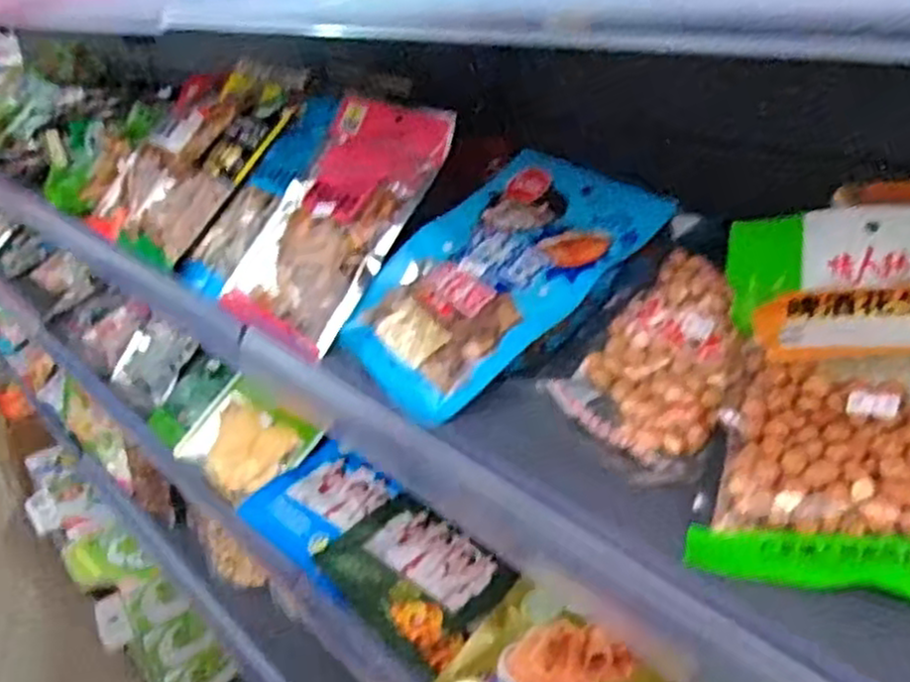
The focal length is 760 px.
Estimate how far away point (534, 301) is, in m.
0.57
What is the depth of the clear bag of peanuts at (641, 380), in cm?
49.7
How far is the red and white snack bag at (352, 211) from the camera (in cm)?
64.2
